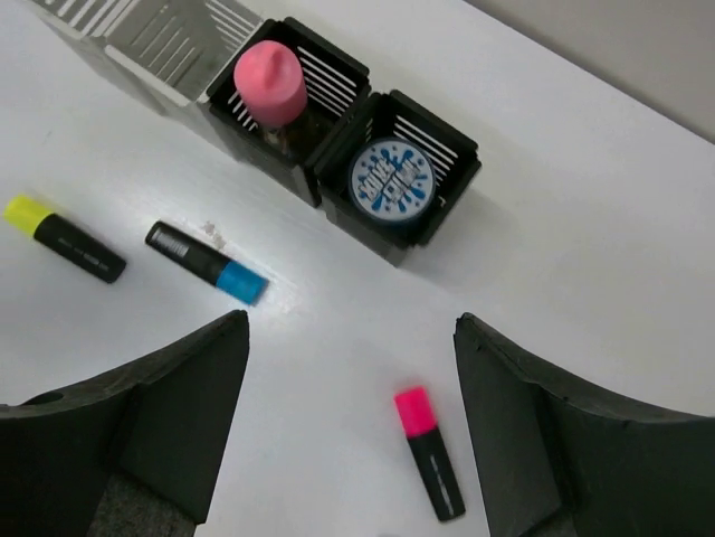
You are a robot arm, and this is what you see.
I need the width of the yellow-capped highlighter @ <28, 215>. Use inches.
approx. 1.0 in

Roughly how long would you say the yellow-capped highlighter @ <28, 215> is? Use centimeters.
approx. 10.8 cm

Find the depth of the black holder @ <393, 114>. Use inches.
approx. 11.6 in

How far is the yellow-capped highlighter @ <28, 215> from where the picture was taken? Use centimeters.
approx. 35.7 cm

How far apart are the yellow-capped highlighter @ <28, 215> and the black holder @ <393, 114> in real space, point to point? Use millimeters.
approx. 309 mm

